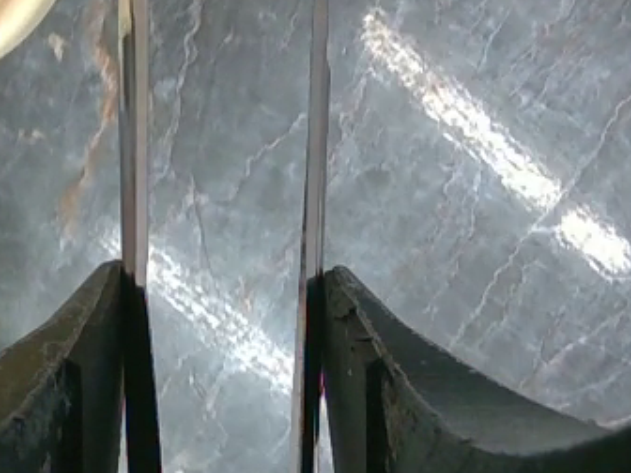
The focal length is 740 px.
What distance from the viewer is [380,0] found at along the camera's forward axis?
281 mm

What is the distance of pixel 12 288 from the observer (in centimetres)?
32.0

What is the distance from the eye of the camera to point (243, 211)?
0.309 meters

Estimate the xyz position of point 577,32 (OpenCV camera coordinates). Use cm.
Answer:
(9.9, -7.8, 28.6)

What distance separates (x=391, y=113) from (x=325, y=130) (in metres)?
0.027

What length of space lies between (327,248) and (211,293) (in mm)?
55

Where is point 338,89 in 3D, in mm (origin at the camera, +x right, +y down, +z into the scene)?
(9, -59, 292)

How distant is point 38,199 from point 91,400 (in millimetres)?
246

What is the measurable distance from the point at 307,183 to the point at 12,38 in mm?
130

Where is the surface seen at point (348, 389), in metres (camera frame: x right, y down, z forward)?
(0.004, 0.018, 0.089)

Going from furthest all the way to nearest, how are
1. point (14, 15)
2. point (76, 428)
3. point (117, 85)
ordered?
point (117, 85) > point (14, 15) > point (76, 428)

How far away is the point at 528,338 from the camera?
329 millimetres

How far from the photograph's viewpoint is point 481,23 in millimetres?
284

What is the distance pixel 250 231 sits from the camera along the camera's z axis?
0.312m

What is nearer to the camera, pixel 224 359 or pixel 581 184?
pixel 581 184

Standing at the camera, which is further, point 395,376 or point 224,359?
point 224,359

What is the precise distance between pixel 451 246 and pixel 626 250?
0.230 ft

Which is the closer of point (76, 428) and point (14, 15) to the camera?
point (76, 428)

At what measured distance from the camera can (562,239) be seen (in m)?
0.314

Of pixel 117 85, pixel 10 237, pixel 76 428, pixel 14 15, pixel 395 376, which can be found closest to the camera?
pixel 76 428

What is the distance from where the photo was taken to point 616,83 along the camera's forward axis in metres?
0.292

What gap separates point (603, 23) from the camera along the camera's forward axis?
0.935 feet

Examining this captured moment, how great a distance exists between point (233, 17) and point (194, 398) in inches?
6.76
